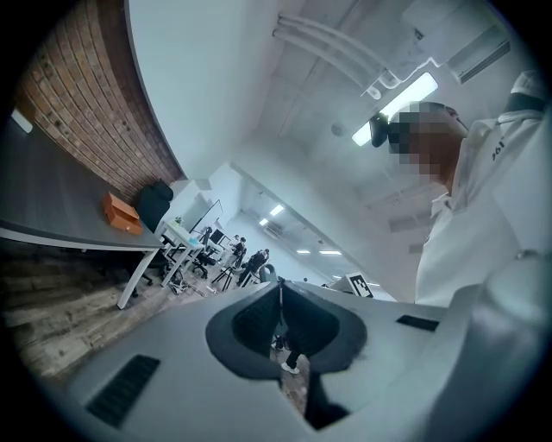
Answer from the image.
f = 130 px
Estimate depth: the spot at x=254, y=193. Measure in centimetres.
443.5 cm
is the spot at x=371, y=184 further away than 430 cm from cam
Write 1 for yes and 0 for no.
0
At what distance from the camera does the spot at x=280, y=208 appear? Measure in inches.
161.5 in
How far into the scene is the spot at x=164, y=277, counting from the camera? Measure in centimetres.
149.3 cm
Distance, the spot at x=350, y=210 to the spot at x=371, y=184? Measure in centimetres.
65.7 cm
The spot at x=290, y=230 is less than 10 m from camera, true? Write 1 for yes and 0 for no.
1
